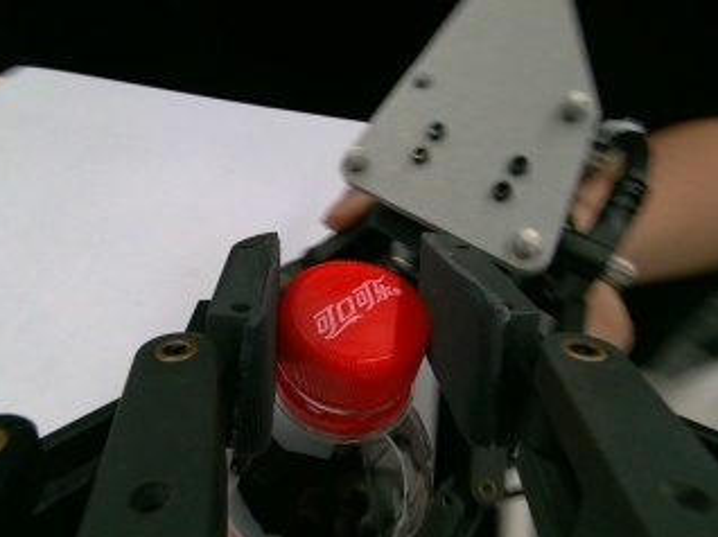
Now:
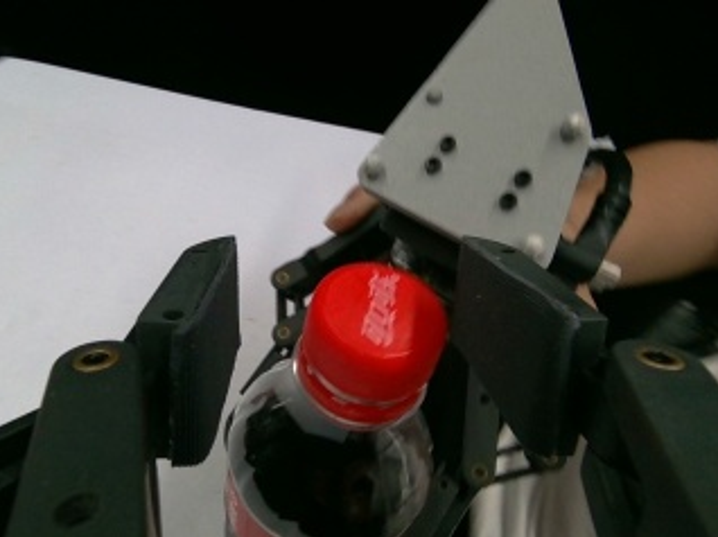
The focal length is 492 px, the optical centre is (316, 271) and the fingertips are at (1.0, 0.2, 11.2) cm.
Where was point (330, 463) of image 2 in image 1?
[321, 479]
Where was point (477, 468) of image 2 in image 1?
[484, 483]
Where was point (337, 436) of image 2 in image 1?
[322, 452]
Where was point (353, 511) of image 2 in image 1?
[338, 529]
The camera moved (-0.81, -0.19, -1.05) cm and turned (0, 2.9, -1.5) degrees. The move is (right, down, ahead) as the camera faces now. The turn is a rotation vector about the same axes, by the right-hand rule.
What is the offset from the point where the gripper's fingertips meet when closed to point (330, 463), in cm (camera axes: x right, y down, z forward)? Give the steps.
Match in image 1: (321, 479)
Lens distortion: small
Corrected for the turn = (321, 479) rotated by (0, -2.9, 1.5) degrees = (291, 479)
Shift in x = 291 - 330 = -39 px
Pixels from centre = 291 - 316 = -25 px
Depth = (focal length * move right - pixels from centre * move ahead) / shift = (492 * (-0.81) - (-25) * (-1.05)) / (-39) = (-398.52 - 26.25) / (-39) = -424.77 / (-39) = 10.9 cm
Right of the camera = (x - centre x) * depth / focal length = (330 - 316) * 10.9 / 492 = 0.3 cm
Down from the camera = (y - centre y) * depth / focal length = (463 - 271) * 10.9 / 492 = 4.3 cm
Offset = (right, down, depth) - fingertips = (0.3, 4.3, 10.9) - (1.0, 0.2, 11.2) = (-0.7, 4.1, -0.3) cm
Would closing now pinch that exact spot? no
